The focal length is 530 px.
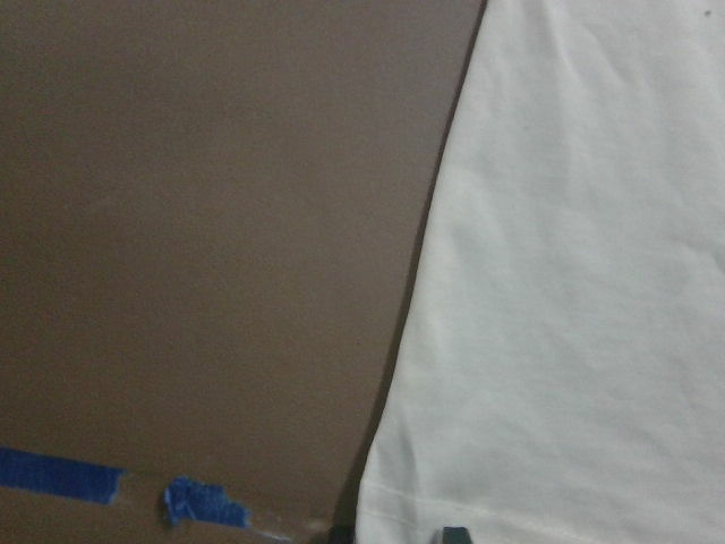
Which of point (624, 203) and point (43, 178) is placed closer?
point (43, 178)

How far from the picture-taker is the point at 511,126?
0.181 m

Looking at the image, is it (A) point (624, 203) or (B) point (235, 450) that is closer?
(B) point (235, 450)

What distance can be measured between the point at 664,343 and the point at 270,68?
0.526 ft

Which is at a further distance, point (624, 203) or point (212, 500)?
point (624, 203)

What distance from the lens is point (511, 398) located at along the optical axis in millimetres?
168

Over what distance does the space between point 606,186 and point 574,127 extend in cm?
2.3

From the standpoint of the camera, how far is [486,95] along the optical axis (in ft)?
0.594

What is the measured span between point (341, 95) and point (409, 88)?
23 millimetres

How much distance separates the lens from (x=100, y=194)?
0.524 feet

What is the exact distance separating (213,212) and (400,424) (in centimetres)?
8.7

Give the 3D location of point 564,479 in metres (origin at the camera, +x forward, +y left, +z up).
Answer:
(0.167, -0.064, -0.065)

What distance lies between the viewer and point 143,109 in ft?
0.541

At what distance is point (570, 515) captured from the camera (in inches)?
6.51

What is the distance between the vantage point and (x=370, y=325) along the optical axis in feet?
0.543

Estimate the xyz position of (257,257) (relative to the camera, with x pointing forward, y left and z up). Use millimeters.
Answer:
(164, 33, 5)

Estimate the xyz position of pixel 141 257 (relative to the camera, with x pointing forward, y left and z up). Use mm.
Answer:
(159, 67, 5)

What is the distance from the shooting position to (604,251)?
0.179 metres

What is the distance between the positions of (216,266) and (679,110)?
173mm

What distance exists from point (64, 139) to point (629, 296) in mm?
189

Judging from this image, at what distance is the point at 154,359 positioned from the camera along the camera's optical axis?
156 millimetres
